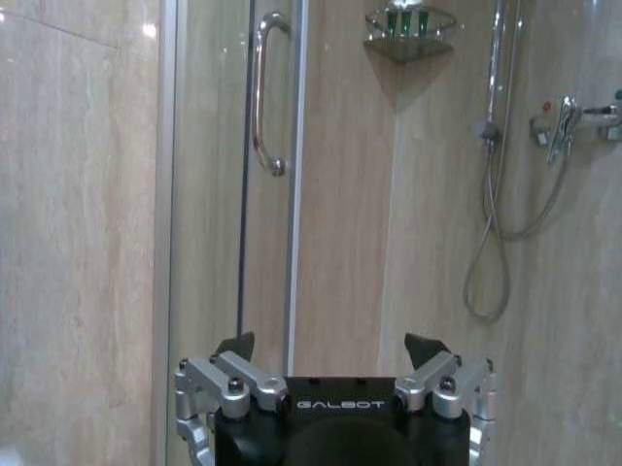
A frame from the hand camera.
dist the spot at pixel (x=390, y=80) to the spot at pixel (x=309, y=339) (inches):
31.1
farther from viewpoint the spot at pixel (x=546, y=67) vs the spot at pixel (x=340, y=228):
spot at pixel (x=340, y=228)
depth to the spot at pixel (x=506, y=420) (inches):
36.5
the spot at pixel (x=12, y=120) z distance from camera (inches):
22.5
